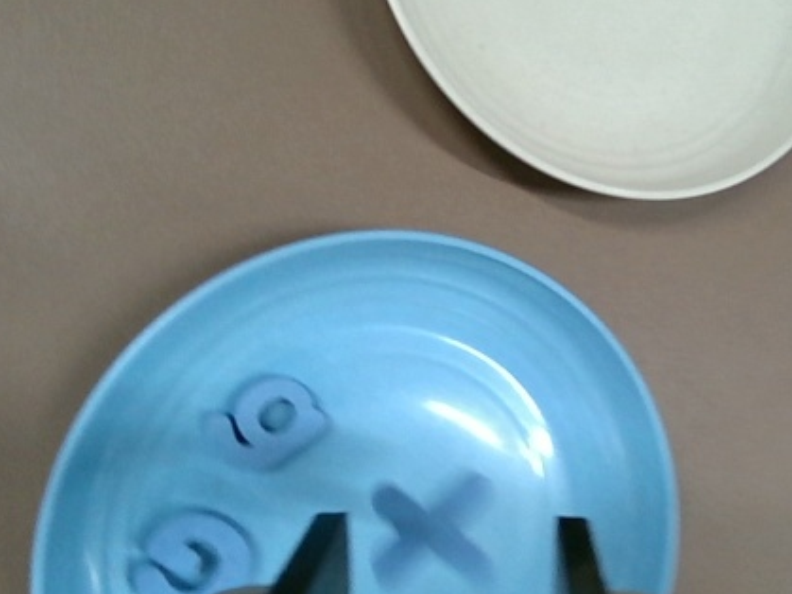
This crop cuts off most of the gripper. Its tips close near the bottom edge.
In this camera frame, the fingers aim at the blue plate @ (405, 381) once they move up.
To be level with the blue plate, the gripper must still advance 8.7 cm.
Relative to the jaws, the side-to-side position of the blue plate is 2.1 cm left.
